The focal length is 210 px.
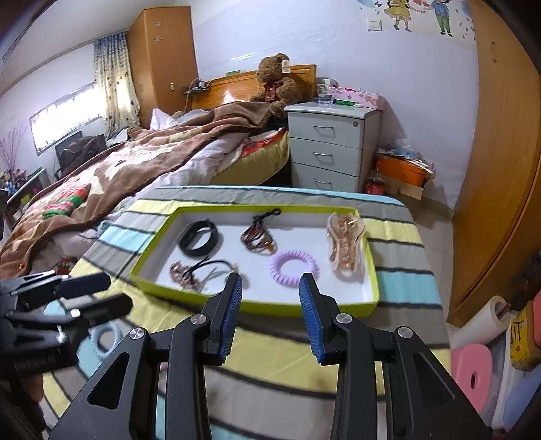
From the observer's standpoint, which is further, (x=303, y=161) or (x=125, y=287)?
(x=303, y=161)

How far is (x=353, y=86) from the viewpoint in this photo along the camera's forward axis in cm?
100.5

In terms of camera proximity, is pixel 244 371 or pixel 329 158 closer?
pixel 244 371

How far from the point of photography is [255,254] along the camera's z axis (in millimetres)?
266

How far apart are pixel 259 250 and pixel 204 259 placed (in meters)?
0.072

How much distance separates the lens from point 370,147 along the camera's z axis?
0.943 m

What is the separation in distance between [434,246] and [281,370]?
1.113m

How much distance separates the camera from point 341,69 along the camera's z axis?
0.985m

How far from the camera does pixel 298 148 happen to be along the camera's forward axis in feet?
3.303

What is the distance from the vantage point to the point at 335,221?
237 mm

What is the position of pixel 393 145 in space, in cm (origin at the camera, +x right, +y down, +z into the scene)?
(73.9, -49.0, 101.1)

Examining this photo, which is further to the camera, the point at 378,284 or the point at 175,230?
the point at 175,230

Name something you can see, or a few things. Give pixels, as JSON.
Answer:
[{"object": "pink stool", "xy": [473, 372]}, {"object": "paper roll", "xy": [484, 325]}, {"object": "brown blanket", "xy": [135, 162]}, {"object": "wooden wardrobe", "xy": [500, 203]}]

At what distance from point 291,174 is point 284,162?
99 mm

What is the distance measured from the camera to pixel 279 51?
1.144m

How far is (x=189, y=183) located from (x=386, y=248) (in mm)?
634

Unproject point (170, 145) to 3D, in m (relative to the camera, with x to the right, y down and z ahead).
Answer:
(-0.587, -0.491, 1.075)

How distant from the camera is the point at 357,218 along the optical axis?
0.237 meters
